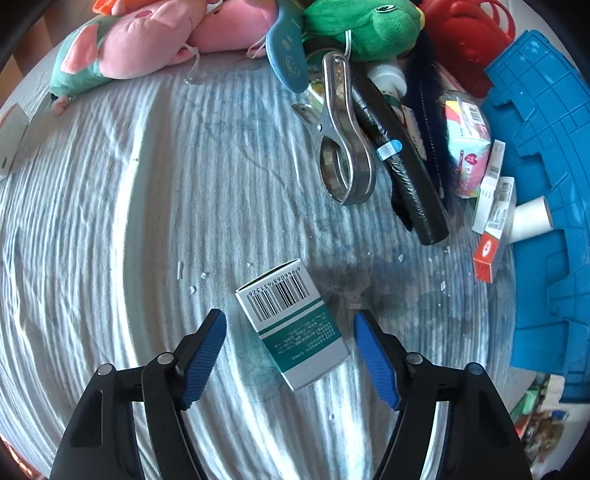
I want the depth gap: how far behind point (x=97, y=284) is point (x=358, y=102)?
Answer:
4 centimetres
Does point (x=255, y=407) sit beyond the 6.8 centimetres mark from the camera? (Y/N)
Answer:
Y
Out of point (x=451, y=298) and point (x=423, y=416), which is closer in?
Answer:
point (x=423, y=416)
I need to know: is point (x=211, y=68) over 10 centimetres from the camera? (Y/N)
Answer:
Y
I want to know how far point (x=211, y=68) is from point (x=423, y=416).
Answer:
28 centimetres
Checking: how far is point (x=384, y=235) from my camera right now?
Answer:
17 centimetres
what's the real distance point (x=384, y=235) to point (x=255, y=407)
Answer:
16 centimetres
